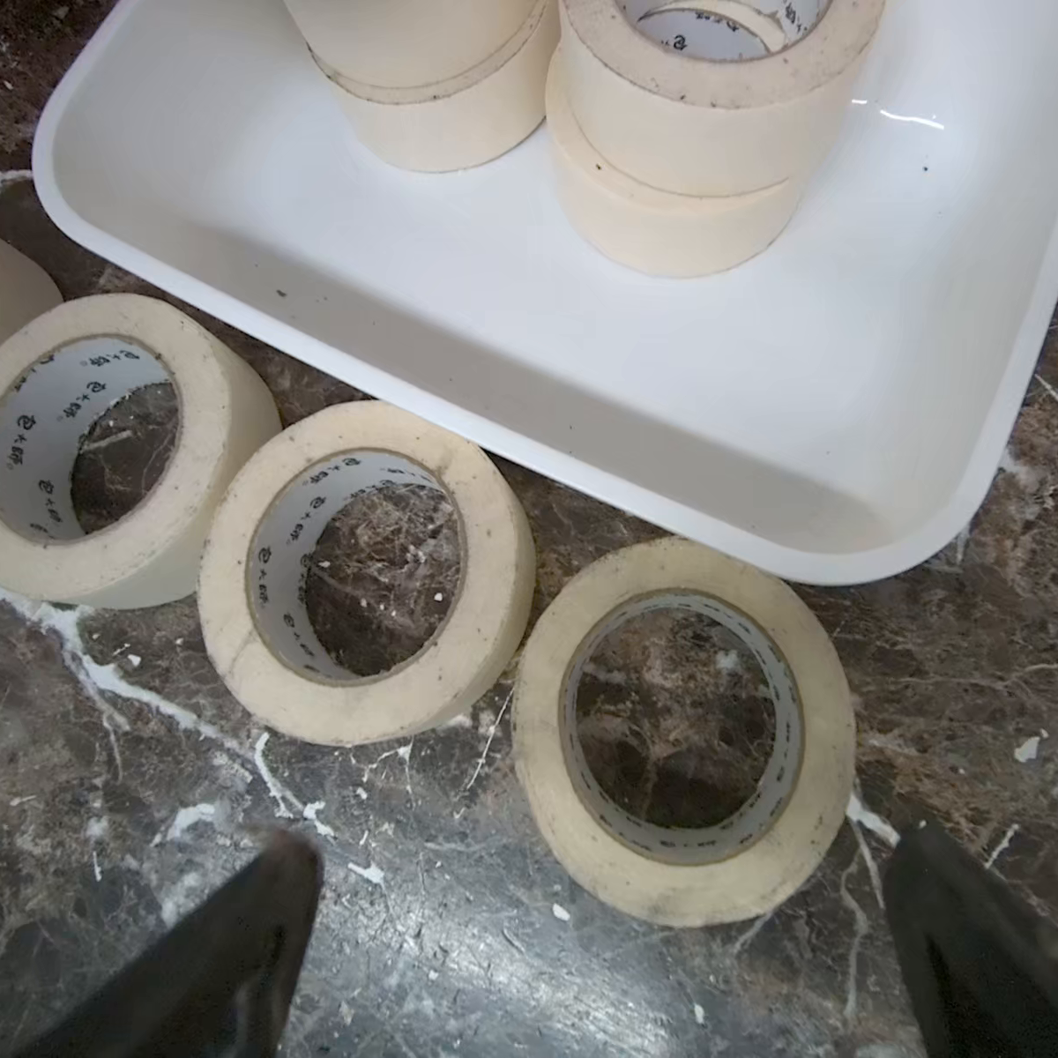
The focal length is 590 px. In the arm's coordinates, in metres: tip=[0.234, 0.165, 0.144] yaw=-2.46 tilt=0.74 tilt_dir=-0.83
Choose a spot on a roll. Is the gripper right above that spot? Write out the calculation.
Roll: pixel (115, 343)
Where the gripper would land: (629, 772)
Error right in the picture: about -0.208 m
Error up in the picture: about 0.153 m
Picture right, in the arm's axes = (cos(yaw), sin(yaw)) = (cos(-2.46), sin(-2.46)) = (-0.777, -0.630)
Picture up, in the arm's axes = (-sin(yaw), cos(yaw)) = (0.630, -0.777)
Move = error right * picture right + error up * picture up = -0.208 * (-0.777, -0.630) + 0.153 * (0.630, -0.777) = (0.258, 0.012) m
Goal = tip + move = (0.234, 0.165) + (0.258, 0.012) = (0.492, 0.177) m
Length of the move = sqrt(0.258^2 + 0.012^2) = 0.258 m
Lined up (within 0.02 m)? 0.258 >= 0.02, so no
